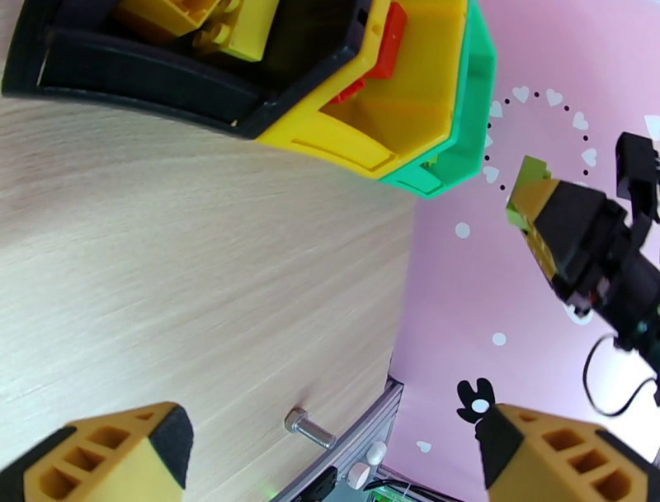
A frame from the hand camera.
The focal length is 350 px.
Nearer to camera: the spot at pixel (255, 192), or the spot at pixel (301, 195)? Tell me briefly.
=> The spot at pixel (255, 192), it seems.
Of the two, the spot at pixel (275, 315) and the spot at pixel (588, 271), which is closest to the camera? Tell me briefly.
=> The closer one is the spot at pixel (588, 271).
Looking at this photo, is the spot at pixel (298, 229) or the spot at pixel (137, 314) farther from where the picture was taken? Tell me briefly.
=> The farther one is the spot at pixel (298, 229).
